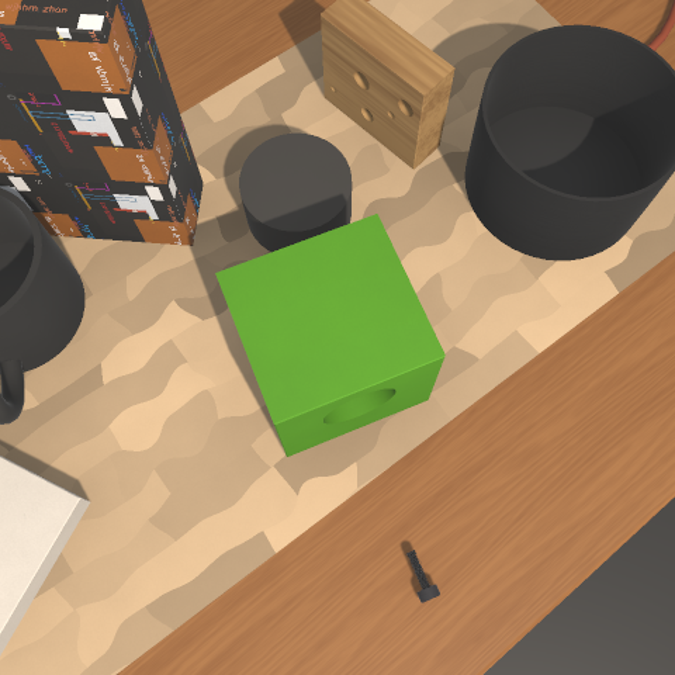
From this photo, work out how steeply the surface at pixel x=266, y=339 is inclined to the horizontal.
0°
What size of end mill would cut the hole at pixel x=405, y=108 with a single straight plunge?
1 cm
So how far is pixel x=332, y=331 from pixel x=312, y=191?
10 cm
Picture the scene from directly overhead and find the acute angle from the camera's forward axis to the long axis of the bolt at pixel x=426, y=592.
21°
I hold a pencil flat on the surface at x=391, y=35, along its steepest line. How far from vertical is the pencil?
90°
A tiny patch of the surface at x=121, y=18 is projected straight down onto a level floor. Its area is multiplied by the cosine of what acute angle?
90°
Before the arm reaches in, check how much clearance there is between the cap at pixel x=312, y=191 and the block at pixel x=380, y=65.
3 cm
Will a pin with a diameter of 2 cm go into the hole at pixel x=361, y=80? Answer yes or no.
No
